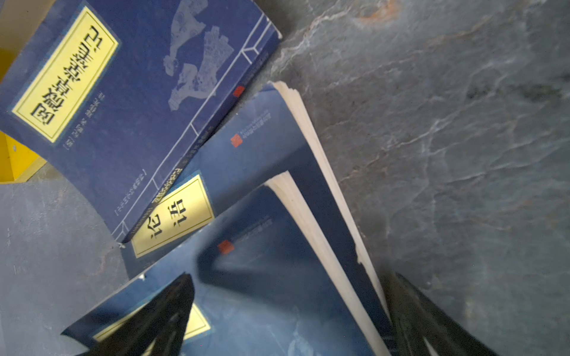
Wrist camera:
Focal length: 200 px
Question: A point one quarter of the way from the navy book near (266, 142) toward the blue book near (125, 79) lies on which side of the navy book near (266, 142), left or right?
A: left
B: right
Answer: A

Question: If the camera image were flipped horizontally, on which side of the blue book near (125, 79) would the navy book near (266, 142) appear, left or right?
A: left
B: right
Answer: A

